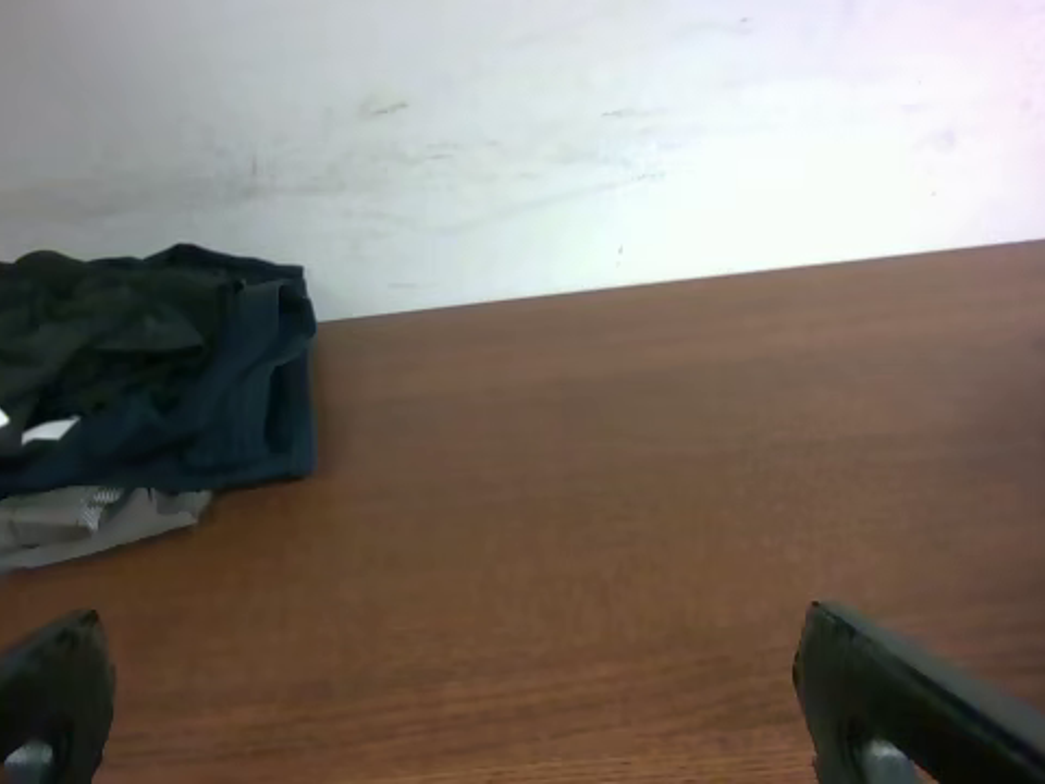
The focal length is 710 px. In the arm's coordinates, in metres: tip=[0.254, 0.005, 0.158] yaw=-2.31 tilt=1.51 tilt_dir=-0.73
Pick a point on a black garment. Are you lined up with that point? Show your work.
Black garment: at (212, 434)
Where the gripper would land if lowered vertically: below the image
Error right in the image ~ -0.153 m
Error up in the image ~ 0.267 m
Image right, in the arm's axes = (cos(yaw), sin(yaw)) = (cos(-2.31), sin(-2.31)) = (-0.674, -0.739)
Image up, in the arm's axes = (-sin(yaw), cos(yaw)) = (0.739, -0.674)
Move = error right * image right + error up * image up = -0.153 * (-0.674, -0.739) + 0.267 * (0.739, -0.674) = (0.300, -0.067) m
New position = tip + move = (0.254, 0.005) + (0.300, -0.067) = (0.554, -0.062) m
Length of the move = sqrt(0.300**2 + (-0.067)**2) = 0.307 m
Lined up (within 0.02 m)? 0.307 >= 0.02, so no
